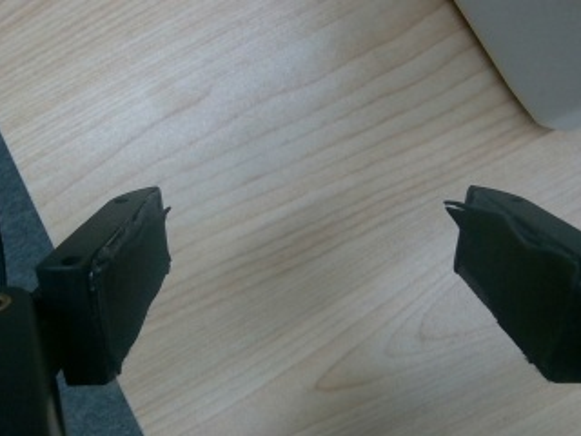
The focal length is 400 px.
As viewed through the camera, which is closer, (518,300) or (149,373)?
(518,300)

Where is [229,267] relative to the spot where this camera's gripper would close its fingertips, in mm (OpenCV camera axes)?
(-33, 19, 53)

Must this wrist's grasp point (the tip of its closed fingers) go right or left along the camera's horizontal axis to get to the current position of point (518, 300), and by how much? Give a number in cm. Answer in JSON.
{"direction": "right", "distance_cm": 4.0}

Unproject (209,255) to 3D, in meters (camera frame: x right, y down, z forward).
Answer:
(-0.034, 0.016, 0.166)

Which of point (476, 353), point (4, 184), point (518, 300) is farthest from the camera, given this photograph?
point (4, 184)

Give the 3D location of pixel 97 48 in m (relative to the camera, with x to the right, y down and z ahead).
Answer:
(-0.086, -0.076, 0.173)

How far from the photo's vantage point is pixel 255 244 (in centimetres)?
16.6

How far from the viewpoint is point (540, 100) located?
0.149m

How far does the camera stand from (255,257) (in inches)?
6.50

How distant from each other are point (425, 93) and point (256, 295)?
0.111m

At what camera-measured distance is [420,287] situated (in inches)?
6.42

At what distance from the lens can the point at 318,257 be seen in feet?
0.540

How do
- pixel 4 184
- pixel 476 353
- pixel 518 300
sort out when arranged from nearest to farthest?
pixel 518 300, pixel 476 353, pixel 4 184

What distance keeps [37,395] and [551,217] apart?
0.323 feet

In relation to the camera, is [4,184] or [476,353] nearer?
[476,353]

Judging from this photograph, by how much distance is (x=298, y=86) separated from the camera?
170 mm

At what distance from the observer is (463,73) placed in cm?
16.9

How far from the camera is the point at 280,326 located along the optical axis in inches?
6.41

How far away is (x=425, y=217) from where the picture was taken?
165 millimetres

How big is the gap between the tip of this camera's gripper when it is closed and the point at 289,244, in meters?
0.055

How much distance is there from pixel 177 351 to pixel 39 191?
92mm

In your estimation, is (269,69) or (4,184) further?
(4,184)

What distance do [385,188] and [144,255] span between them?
107 millimetres

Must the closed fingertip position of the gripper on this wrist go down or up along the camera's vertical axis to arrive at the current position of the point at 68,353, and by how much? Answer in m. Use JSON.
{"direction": "down", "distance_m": 0.023}

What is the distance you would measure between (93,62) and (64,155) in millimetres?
43

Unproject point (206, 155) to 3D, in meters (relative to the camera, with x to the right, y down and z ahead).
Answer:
(-0.036, -0.027, 0.169)

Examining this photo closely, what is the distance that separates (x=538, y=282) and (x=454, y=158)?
0.099 metres
